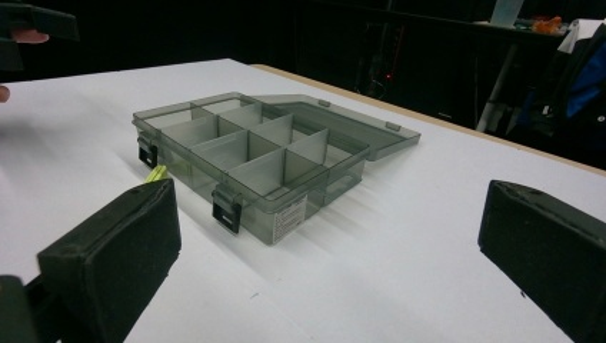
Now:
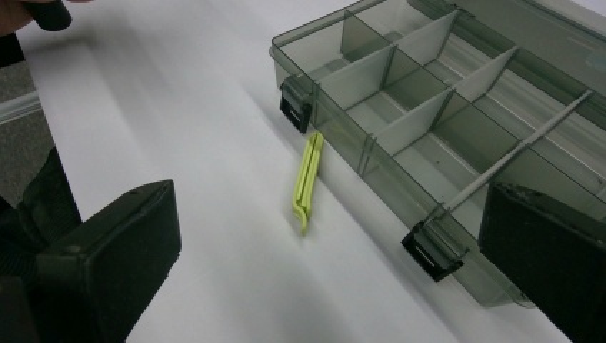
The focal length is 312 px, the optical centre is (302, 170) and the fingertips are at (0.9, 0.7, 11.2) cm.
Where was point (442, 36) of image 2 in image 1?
[257, 117]
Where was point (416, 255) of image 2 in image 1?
[222, 221]
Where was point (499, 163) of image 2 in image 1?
[266, 155]
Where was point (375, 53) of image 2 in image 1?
[203, 118]
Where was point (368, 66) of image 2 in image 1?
[200, 125]
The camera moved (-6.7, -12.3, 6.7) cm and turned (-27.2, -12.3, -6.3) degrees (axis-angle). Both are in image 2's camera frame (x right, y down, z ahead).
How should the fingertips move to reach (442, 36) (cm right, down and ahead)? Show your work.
Same point in image 1: (257, 117)
Lens distortion: small
Corrected for the turn = (257, 117) rotated by (27.2, 12.3, 6.3) degrees = (340, -65)
Disparity in x = 340 - 442 = -102 px
Pixels from centre = 340 - 302 = 38 px
Depth = (focal length * move right - pixels from centre * move ahead) / disparity = (312 * (-6.7) - 38 * 6.7) / (-102) = (-2090.4 - 254.6) / (-102) = -2345 / (-102) = 23.0 cm
Right of the camera: about 10.4 cm
Down from the camera: about -10.0 cm
Offset = (right, down, depth) - fingertips = (10.4, -10.0, 23.0) - (0.9, 0.7, 11.2) = (9.5, -10.7, 11.8) cm
Between the fingers? no
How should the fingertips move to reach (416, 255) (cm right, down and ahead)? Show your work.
Same point in image 1: (222, 221)
Lens distortion: small
Corrected for the turn = (222, 221) rotated by (27.2, 12.3, 6.3) degrees = (293, 64)
Disparity in y = 64 - 255 = -191 px
Pixels from centre = 64 - 170 = -106 px
Depth = (focal length * move down - pixels from centre * move ahead) / disparity = (312 * (-12.3) - (-106) * 6.7) / (-191) = (-3837.6 - (-710.2)) / (-191) = -3127.4 / (-191) = 16.4 cm
Right of the camera = (x - centre x) * depth / focal length = (416 - 302) * 16.4 / 312 = 6.0 cm
Down from the camera = (y - centre y) * depth / focal length = (255 - 170) * 16.4 / 312 = 4.5 cm
Offset = (right, down, depth) - fingertips = (6.0, 4.5, 16.4) - (0.9, 0.7, 11.2) = (5.1, 3.8, 5.2) cm
Between the fingers? no
